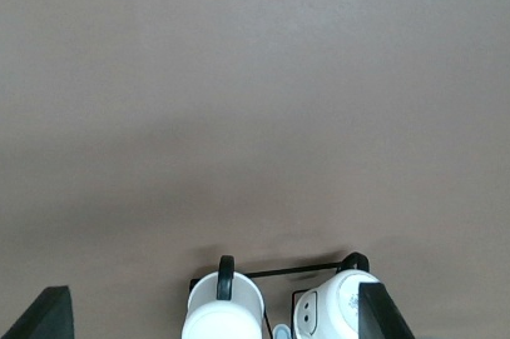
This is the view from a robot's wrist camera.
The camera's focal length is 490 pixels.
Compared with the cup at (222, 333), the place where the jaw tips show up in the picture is higher.
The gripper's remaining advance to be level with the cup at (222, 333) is 324 mm.
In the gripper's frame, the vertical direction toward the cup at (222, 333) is down.
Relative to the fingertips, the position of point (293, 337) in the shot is lower.
